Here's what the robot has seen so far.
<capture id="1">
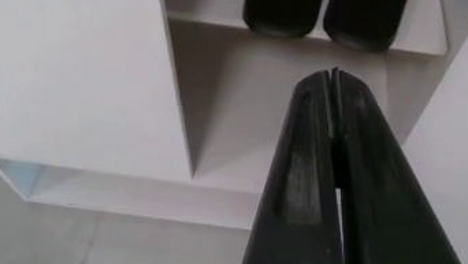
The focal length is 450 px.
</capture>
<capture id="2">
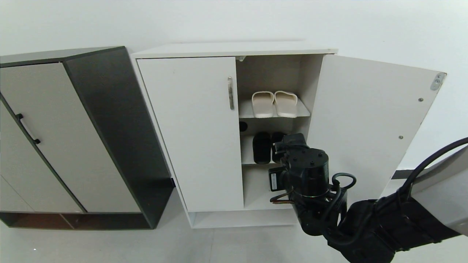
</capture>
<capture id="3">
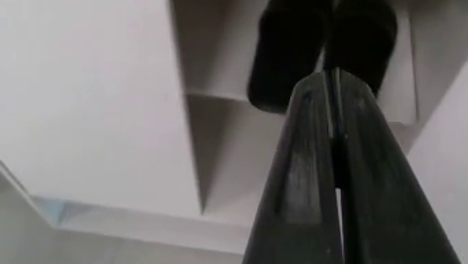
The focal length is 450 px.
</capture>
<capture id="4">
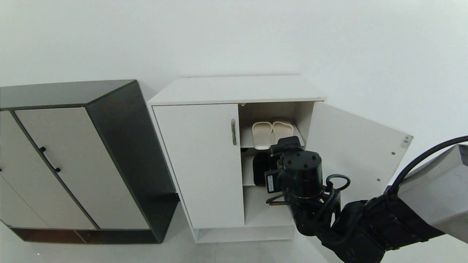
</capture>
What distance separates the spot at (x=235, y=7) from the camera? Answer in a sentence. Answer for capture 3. From the lens, the spot at (x=235, y=7) is about 60.9 cm away.
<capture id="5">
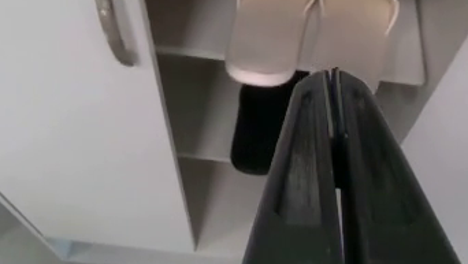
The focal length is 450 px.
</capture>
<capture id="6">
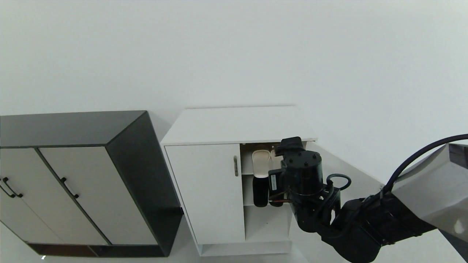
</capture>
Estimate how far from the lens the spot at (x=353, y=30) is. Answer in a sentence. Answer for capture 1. By my estimate, the spot at (x=353, y=30) is 42.0 cm from the camera.
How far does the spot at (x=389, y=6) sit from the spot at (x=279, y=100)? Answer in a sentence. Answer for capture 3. The real-world distance between the spot at (x=279, y=100) and the spot at (x=389, y=6) is approximately 20.6 cm.
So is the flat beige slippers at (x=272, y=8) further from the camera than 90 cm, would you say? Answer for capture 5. no
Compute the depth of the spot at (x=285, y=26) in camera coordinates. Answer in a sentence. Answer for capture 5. From the lens, the spot at (x=285, y=26) is about 53.6 cm away.
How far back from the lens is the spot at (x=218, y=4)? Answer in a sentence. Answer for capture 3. Looking through the camera, the spot at (x=218, y=4) is about 61.2 cm away.
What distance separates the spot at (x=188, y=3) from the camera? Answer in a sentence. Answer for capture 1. The range from the camera to the spot at (x=188, y=3) is 46.2 cm.
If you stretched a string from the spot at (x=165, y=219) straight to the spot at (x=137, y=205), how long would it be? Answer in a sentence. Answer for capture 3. The 3D distance between the spot at (x=165, y=219) and the spot at (x=137, y=205) comes to 8.1 cm.
